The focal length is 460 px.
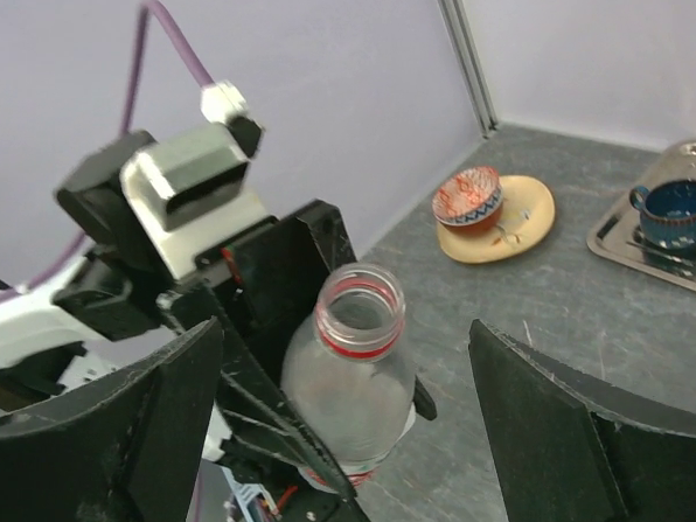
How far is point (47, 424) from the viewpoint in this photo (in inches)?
2.77

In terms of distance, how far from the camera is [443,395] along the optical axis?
620mm

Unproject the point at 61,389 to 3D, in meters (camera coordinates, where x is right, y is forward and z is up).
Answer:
(-0.304, 0.479, -0.136)

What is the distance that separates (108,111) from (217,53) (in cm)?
18.2

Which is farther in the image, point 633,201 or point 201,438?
point 633,201

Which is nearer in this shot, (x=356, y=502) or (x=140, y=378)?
(x=140, y=378)

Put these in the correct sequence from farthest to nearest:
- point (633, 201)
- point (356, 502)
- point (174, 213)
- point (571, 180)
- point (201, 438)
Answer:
point (571, 180)
point (633, 201)
point (356, 502)
point (174, 213)
point (201, 438)

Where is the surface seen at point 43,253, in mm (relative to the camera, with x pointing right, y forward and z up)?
(-445, 664, 10)

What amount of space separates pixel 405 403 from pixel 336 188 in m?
0.71

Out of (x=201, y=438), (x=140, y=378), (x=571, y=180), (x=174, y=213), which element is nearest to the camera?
(x=140, y=378)

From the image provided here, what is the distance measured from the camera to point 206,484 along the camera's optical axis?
0.70m

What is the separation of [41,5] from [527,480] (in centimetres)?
72.5

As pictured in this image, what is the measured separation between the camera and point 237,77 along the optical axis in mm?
720

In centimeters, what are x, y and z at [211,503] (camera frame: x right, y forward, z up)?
(-20.4, 67.5, -36.4)

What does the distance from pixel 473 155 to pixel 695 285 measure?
49.5 cm

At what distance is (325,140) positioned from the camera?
2.755 feet

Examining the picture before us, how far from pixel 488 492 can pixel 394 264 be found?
0.42 m

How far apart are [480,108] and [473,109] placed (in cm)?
1.5

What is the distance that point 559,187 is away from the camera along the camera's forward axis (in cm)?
77.5

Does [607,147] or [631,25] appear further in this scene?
[607,147]

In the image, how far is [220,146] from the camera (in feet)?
0.64

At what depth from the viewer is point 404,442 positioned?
0.60 m

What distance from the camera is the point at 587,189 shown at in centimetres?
74.1
